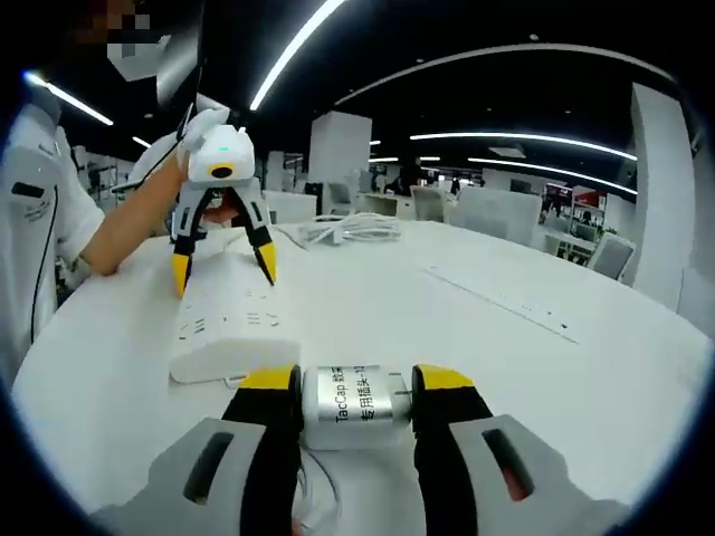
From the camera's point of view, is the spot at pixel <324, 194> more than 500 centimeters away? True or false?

False.

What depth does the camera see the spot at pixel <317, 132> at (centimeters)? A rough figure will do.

Approx. 449 centimeters.

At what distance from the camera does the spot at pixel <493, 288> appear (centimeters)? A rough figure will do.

Approx. 30 centimeters.

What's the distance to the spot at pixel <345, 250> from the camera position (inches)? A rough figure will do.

Approx. 17 inches.

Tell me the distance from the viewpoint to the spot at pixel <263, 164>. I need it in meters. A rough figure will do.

Approx. 4.79 meters.

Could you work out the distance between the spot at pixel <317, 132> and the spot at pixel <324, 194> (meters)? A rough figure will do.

Approx. 2.26 meters.

